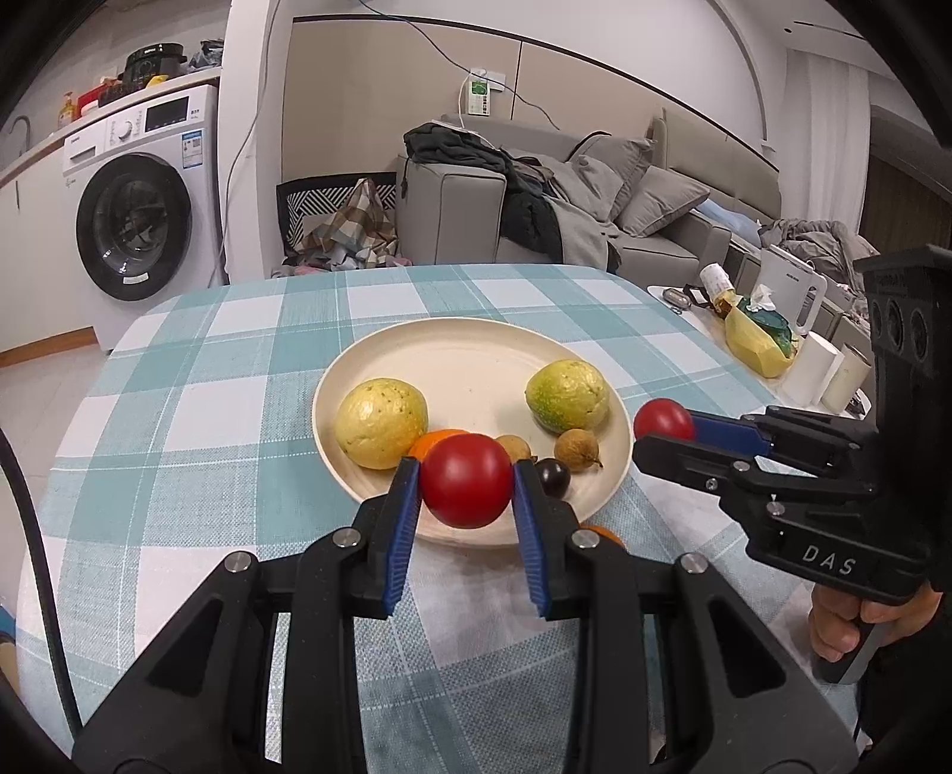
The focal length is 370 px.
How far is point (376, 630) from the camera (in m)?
0.155
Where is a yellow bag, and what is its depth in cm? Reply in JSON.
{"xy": [751, 345], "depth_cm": 62.2}
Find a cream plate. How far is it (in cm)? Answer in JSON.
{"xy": [470, 369], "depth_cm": 32.5}
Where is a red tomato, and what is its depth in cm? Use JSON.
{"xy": [467, 471], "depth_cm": 9.8}
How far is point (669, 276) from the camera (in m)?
1.491
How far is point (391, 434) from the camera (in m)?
0.210
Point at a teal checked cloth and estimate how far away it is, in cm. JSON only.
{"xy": [186, 458], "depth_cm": 21.8}
